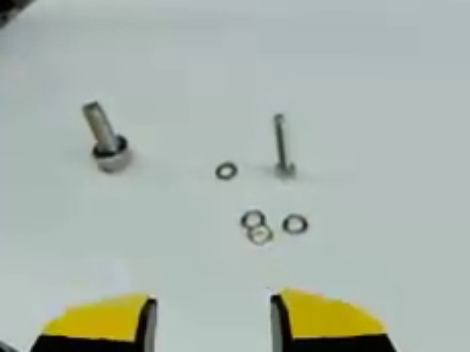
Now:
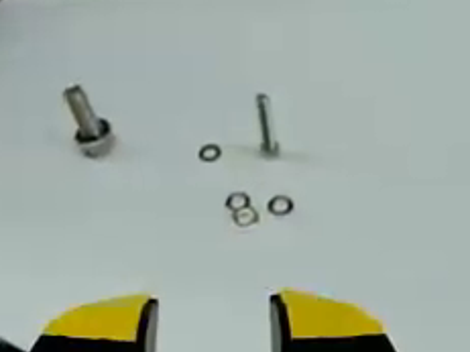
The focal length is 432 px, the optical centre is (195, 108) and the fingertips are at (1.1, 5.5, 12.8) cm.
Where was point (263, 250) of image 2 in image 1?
[276, 268]
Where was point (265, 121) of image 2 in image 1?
[281, 140]
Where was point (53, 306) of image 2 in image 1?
[56, 308]
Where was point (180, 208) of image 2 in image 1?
[194, 224]
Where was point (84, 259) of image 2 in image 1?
[96, 271]
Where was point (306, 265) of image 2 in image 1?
[316, 276]
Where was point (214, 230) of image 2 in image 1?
[228, 248]
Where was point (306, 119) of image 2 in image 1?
[321, 138]
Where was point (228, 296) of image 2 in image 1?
[238, 311]
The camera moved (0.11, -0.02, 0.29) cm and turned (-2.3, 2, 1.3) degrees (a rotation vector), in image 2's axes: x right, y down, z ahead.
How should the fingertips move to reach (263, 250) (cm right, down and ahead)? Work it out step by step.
In image 1: (276, 268)
Lens distortion: too large to triangulate
Estimated depth ~ 28.7 cm
Right of the camera ~ 4.7 cm
Down from the camera ~ 9.9 cm
From the fingertips = (right, down, depth) - fingertips = (4.7, 9.9, 28.7) - (1.1, 5.5, 12.8) = (3.6, 4.4, 15.9) cm
Would the fingertips close on that exact spot? no
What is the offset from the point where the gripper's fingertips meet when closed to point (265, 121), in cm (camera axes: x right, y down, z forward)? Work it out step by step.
In image 1: (281, 140)
Lens distortion: small
Corrected for the turn = (281, 140) rotated by (2.3, -2, -1.3) degrees = (266, 121)
Parallax in x = 266 - 265 = 1 px, too small to triangulate
Estimated depth ~ 32.7 cm
Right of the camera = (x - centre x) * depth / focal length = (265 - 195) * 32.7 / 432 = 5.3 cm
Down from the camera = (y - centre y) * depth / focal length = (121 - 108) * 32.7 / 432 = 1.0 cm
From the fingertips = (right, down, depth) - fingertips = (5.3, 1.0, 32.7) - (1.1, 5.5, 12.8) = (4.2, -4.5, 19.9) cm
Would the fingertips close on that exact spot? no
